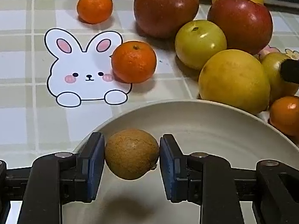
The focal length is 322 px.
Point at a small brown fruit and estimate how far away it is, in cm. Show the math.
Location: (132, 154)
Endpoints: (132, 128), (132, 180)
Apparent size = 180 − 128 = 52 px
True size ≈ 2.4 cm
Distance = focal length × true size ÷ apparent size = 322 × 2.4 ÷ 52 = 14.9 cm
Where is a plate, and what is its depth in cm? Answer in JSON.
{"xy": [205, 119], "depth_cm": 23.4}
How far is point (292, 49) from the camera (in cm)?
36.4
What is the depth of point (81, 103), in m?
0.25
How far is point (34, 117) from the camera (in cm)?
23.1
